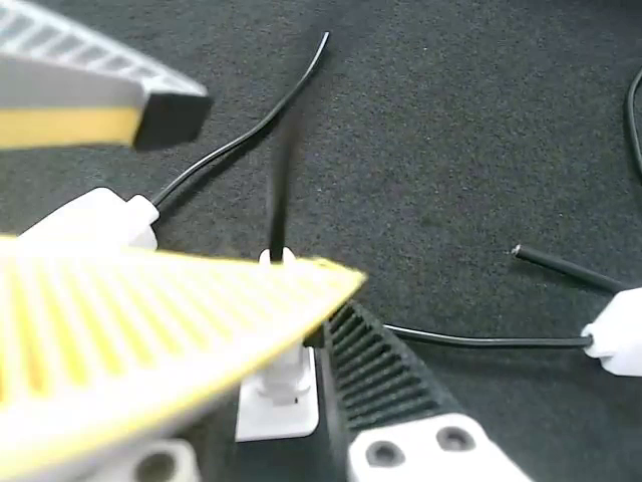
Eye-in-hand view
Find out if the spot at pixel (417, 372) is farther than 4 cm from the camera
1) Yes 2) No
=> 1
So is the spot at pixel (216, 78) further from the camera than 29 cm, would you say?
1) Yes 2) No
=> 2
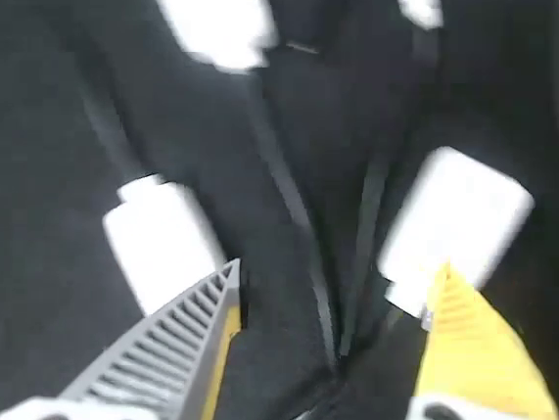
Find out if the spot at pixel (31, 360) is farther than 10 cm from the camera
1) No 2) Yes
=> 2
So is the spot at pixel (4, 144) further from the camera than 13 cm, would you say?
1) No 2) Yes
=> 2
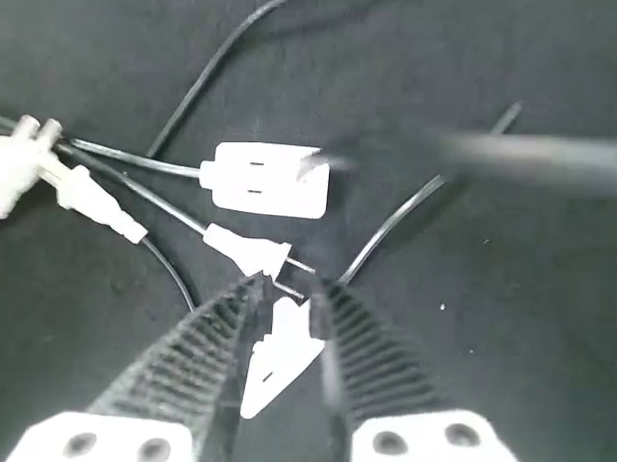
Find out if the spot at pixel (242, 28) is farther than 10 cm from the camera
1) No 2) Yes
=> 2
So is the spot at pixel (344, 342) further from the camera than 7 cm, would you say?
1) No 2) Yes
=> 2
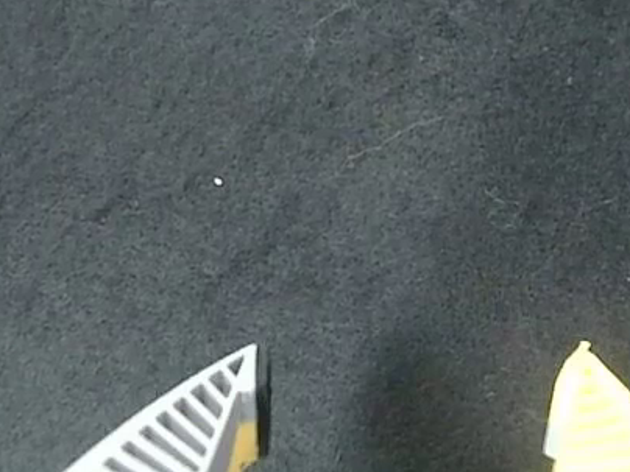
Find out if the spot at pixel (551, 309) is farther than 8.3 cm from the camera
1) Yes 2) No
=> 1
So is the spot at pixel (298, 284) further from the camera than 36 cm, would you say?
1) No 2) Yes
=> 1
